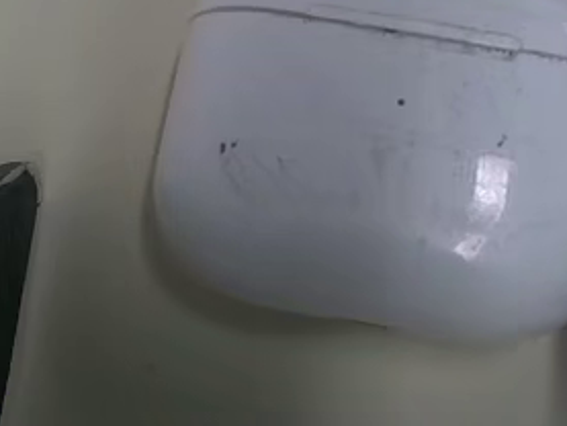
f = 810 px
(1) What's the camera depth reading for the spot at pixel x=187, y=70?
Solution: 9.2 centimeters
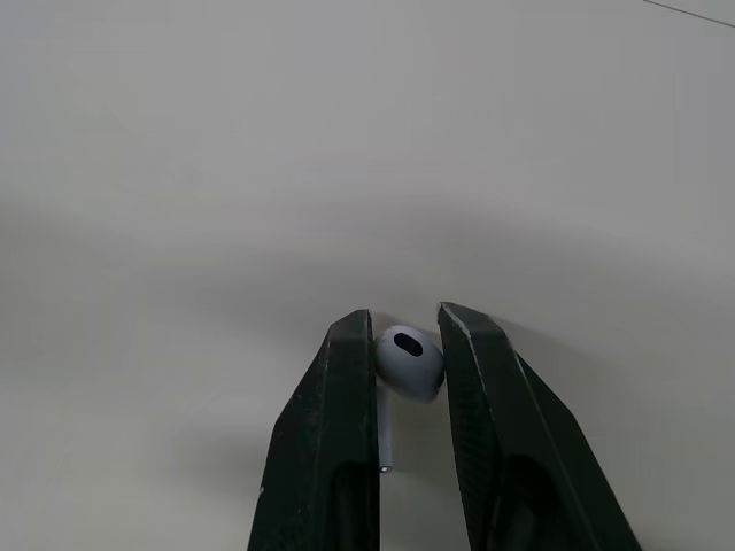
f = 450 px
(2) What's the camera depth reading for the spot at pixel x=436, y=335?
Solution: 11.1 centimeters
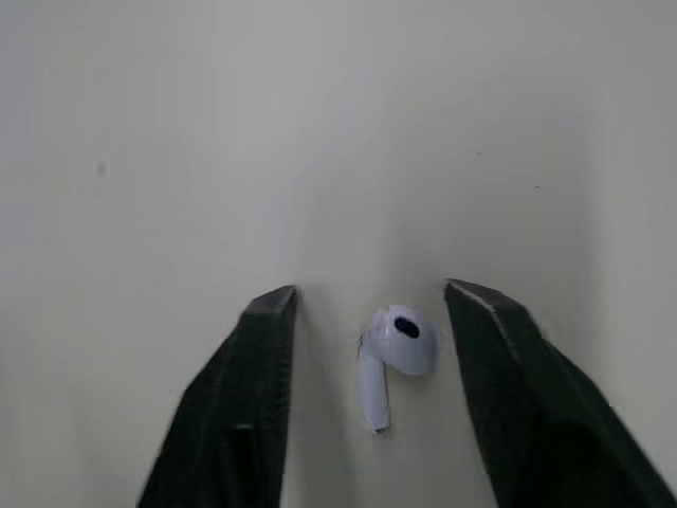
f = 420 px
(3) What's the camera depth reading for the spot at pixel x=601, y=195?
Solution: 10.1 centimeters
